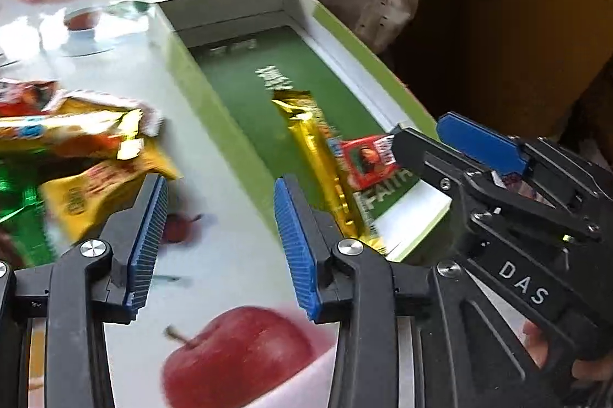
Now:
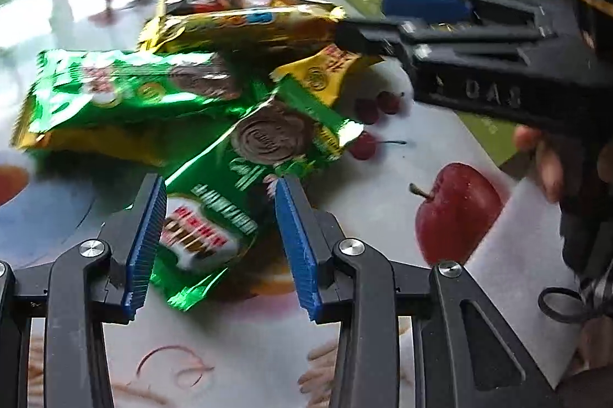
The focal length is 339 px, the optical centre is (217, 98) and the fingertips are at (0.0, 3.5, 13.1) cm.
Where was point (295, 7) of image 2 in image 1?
[73, 118]
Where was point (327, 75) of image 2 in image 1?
[85, 199]
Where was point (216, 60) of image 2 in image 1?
out of view
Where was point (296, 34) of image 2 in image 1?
[63, 151]
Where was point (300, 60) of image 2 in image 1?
[65, 177]
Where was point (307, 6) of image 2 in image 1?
[93, 113]
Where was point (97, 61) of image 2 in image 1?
out of view
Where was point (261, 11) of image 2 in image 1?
[34, 122]
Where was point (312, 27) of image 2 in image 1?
[80, 144]
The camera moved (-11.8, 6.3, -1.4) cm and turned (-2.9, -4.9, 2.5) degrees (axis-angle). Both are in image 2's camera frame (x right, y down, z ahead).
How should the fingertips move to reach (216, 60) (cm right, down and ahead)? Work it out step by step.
Same point in image 1: out of view, so can't triangulate
Depth ≈ 19.4 cm
Right of the camera = (x − centre x) × depth ÷ focal length = (216 − 217) × 19.4 ÷ 339 = -0.1 cm
Down from the camera = (y − centre y) × depth ÷ focal length = (60 − 98) × 19.4 ÷ 339 = -2.2 cm
Offset = (right, down, depth) − fingertips = (-0.1, -2.2, 19.4) − (0.0, 3.5, 13.1) = (-0.1, -5.7, 6.3) cm
Between the fingers? no
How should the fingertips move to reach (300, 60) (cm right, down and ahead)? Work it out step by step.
Same point in image 1: (65, 177)
Lens distortion: significant, but it mostly cancels in the depth
With the camera's turn undone = (65, 177) rotated by (2.9, 4.9, -2.5) degrees = (103, 162)
Shift in x = 103 − 300 = -197 px
Pixels from centre = 103 − 217 = -114 px
Depth = (focal length × move right − pixels from centre × move ahead) ÷ shift = (339 × (-11.8) − (-114) × (-1.4)) ÷ (-197) = (-4000.2 − 159.6) ÷ (-197) = -4159.8 ÷ (-197) = 21.1 cm
Right of the camera = (x − centre x) × depth ÷ focal length = (300 − 217) × 21.1 ÷ 339 = 5.2 cm
Down from the camera = (y − centre y) × depth ÷ focal length = (60 − 98) × 21.1 ÷ 339 = -2.4 cm
Offset = (right, down, depth) − fingertips = (5.2, -2.4, 21.1) − (0.0, 3.5, 13.1) = (5.2, -5.9, 8.0) cm
Between the fingers? no
